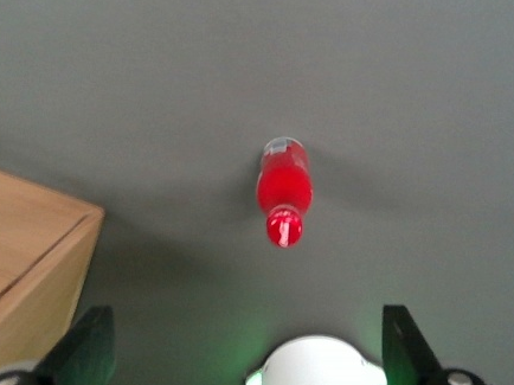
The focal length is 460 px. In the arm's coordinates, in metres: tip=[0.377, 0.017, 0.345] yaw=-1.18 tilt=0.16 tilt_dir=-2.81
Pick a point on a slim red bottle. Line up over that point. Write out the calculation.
Slim red bottle: at (283, 186)
Going straight down, the gripper lands at: (266, 111)
Gap right in the picture ~ 0.016 m
Gap up in the picture ~ -0.039 m
Picture right, in the arm's axes = (cos(yaw), sin(yaw)) = (cos(-1.18), sin(-1.18)) = (0.381, -0.925)
Picture up, in the arm's axes = (-sin(yaw), cos(yaw)) = (0.925, 0.381)
Move = gap right * picture right + gap up * picture up = 0.016 * (0.381, -0.925) + (-0.039) * (0.925, 0.381) = (-0.030, -0.030) m
Goal = tip + move = (0.377, 0.017) + (-0.030, -0.030) = (0.347, -0.013) m
Length of the move = sqrt((-0.030)**2 + (-0.030)**2) = 0.042 m
Lined up already (within 0.02 m)? 0.042 >= 0.02, so no
